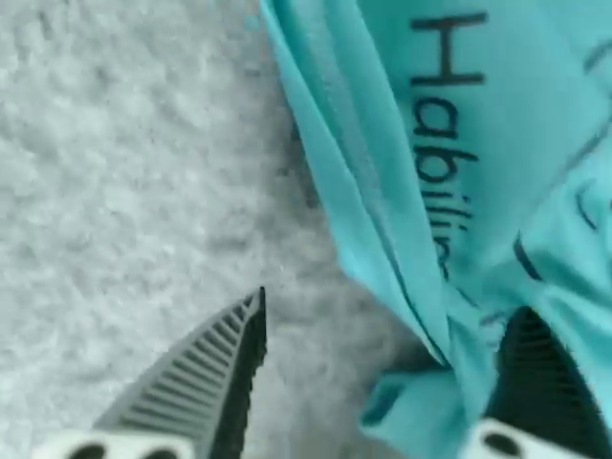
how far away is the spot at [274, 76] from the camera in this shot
about 12.7 centimetres
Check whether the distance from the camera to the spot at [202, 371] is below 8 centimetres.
no
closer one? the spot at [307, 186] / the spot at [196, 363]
the spot at [196, 363]
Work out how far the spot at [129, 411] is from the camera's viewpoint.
about 8.3 centimetres
